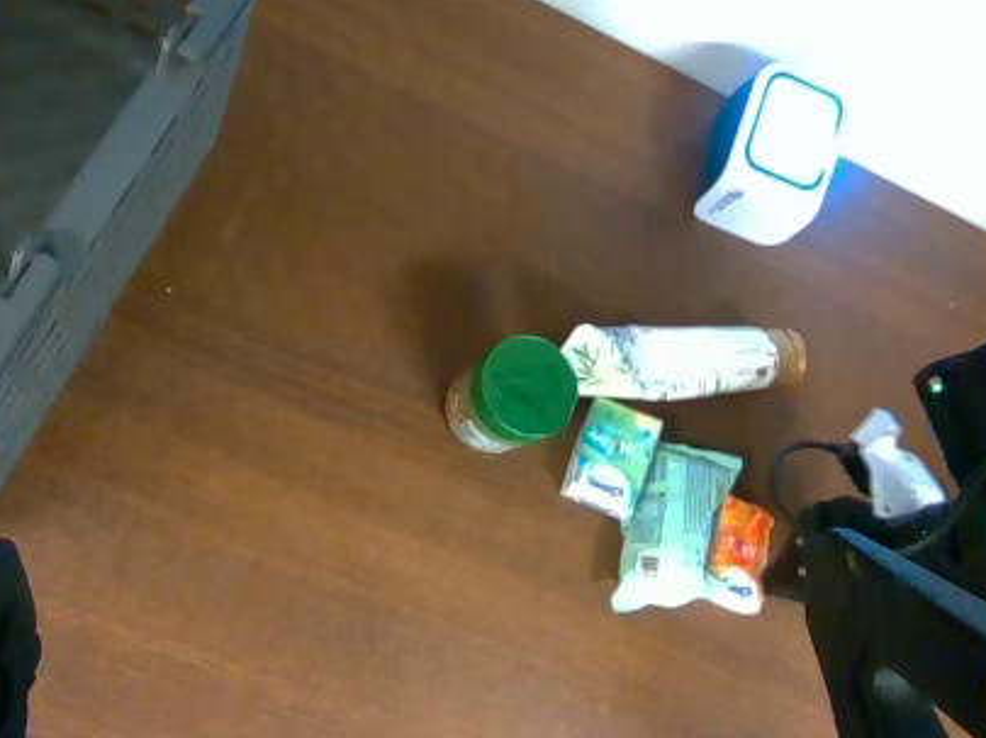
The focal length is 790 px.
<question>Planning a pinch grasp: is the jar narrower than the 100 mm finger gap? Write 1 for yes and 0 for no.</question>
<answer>1</answer>
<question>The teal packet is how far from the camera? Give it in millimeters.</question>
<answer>~545 mm</answer>
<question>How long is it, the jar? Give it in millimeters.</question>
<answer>~91 mm</answer>
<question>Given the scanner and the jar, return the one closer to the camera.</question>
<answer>the jar</answer>
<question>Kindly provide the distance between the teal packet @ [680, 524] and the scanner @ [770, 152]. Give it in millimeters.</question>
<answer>~309 mm</answer>
